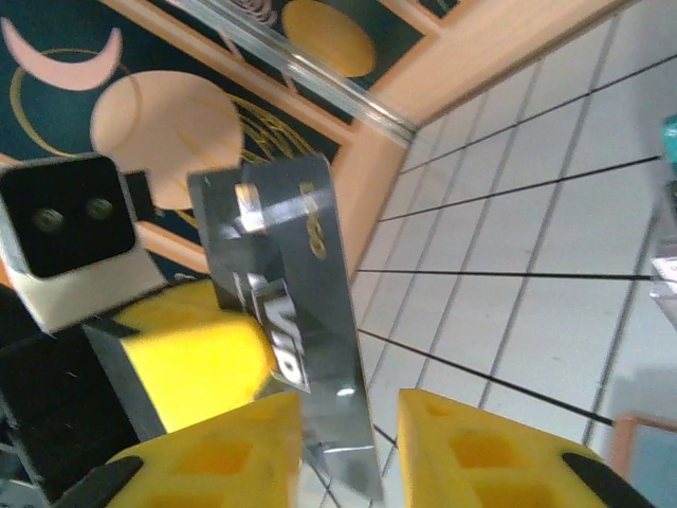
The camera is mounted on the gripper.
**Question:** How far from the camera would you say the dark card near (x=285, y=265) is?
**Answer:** 9.8 cm.

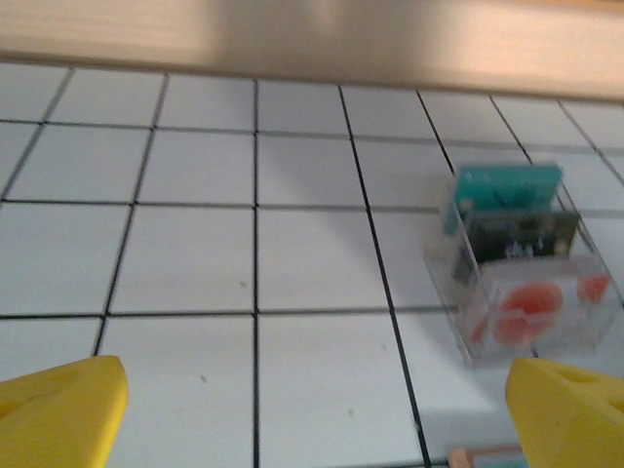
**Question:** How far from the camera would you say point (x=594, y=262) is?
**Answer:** 26.3 cm.

